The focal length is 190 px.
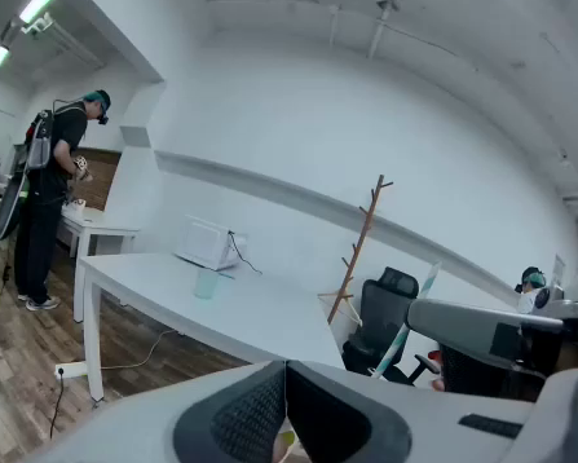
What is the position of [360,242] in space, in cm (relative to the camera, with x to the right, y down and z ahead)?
(48.4, 6.6, 129.3)

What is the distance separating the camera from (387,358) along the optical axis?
0.403ft

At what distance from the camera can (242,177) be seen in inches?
65.95

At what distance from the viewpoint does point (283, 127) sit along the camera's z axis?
154.7 cm

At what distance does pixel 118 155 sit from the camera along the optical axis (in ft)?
5.881

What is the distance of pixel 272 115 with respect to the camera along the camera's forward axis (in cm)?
156.3

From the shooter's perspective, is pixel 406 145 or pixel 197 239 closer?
pixel 197 239

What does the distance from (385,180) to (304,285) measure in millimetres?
1061

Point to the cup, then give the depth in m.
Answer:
(204, 283), 0.623 m

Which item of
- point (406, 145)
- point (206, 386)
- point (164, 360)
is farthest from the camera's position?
point (406, 145)

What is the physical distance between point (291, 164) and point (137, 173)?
4.687 feet

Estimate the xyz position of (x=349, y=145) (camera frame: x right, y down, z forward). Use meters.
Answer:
(0.479, -0.695, 1.508)

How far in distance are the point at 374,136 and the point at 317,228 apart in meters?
0.900

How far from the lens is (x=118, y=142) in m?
1.762

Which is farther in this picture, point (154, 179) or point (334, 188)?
point (154, 179)

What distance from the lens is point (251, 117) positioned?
1.572 metres

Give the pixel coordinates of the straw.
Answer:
(401, 330)

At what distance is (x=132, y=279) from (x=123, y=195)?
156.0 cm

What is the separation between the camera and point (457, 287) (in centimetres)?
145.2
